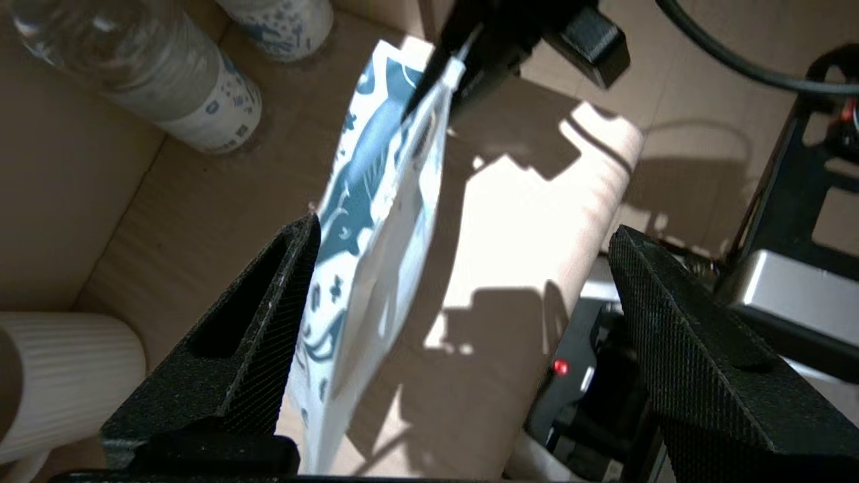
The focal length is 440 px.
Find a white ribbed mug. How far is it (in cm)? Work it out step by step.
Position in the image: (72, 361)
Edges: (72, 313), (72, 441)
Size in the image = 441 − 313 = 128 px
Physical size ≈ 8.5 cm
Distance from the camera = focal length × physical size / size in the image = 440 × 8.5 / 128 = 29.2 cm
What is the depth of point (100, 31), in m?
0.221
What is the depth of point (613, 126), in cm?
32.5
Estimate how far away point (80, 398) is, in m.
0.280
